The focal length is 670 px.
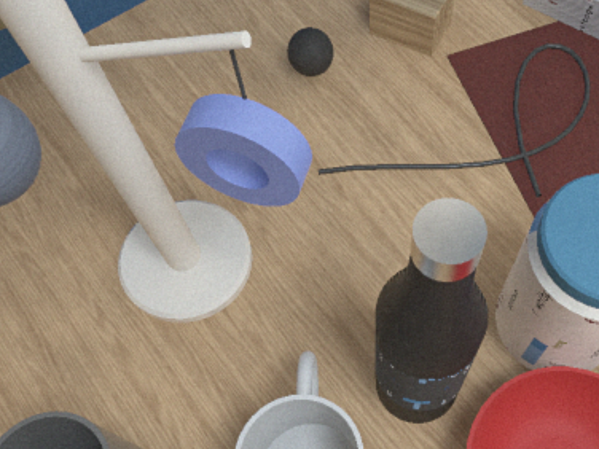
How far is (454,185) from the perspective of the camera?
0.539 metres

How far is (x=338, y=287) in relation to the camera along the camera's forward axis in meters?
0.506

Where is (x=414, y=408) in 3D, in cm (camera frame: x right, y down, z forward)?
(7.4, 11.8, 41.0)

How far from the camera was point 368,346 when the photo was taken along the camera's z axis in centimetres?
48.1

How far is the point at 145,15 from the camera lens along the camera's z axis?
65.8 centimetres

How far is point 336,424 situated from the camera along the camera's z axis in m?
0.427

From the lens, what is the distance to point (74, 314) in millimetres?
519

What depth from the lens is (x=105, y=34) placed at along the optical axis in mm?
651

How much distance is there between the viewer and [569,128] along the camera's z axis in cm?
54.7

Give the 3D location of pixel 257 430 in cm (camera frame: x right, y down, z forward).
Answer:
(-2.6, 12.7, 40.4)
